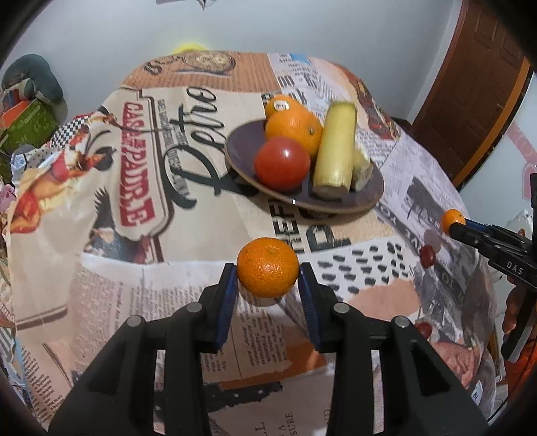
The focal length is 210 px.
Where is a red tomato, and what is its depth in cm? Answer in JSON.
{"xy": [282, 161], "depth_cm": 16.4}
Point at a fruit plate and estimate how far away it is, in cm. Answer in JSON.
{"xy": [245, 141], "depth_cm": 23.7}
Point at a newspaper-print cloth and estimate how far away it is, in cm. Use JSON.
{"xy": [135, 218], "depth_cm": 16.9}
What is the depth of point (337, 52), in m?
1.02
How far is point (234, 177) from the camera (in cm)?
21.1
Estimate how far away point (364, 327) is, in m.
0.06
